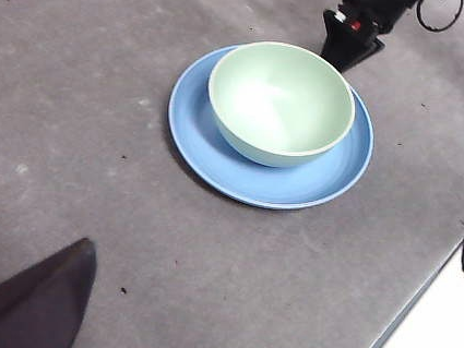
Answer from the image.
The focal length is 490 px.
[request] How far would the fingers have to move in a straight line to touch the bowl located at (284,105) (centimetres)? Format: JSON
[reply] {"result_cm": 40.0}
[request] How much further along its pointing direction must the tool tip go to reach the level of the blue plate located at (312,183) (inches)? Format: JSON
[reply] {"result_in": 12.4}
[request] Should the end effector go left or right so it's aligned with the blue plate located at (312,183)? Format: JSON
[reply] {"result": "right"}
